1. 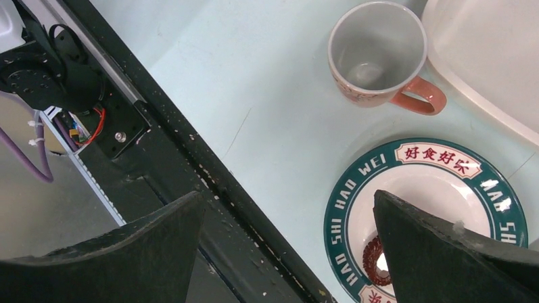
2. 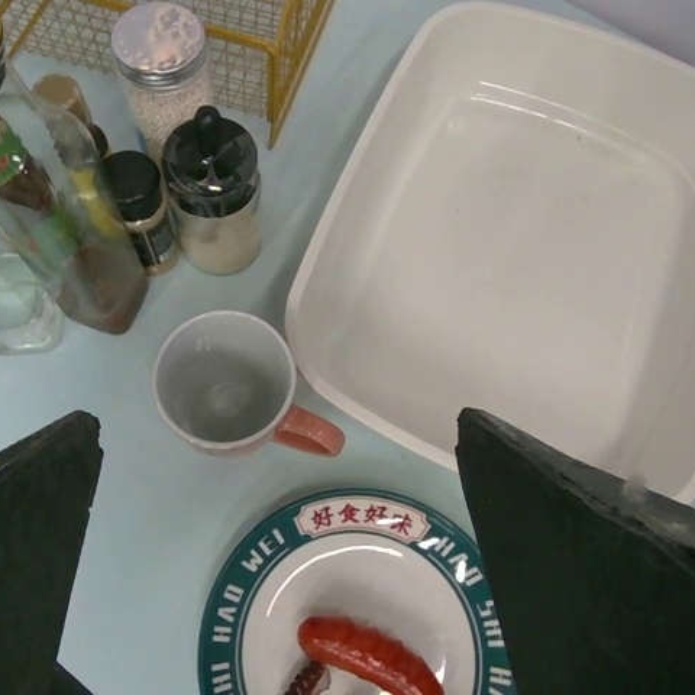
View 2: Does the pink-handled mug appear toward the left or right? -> left
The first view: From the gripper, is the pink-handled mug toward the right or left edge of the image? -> right
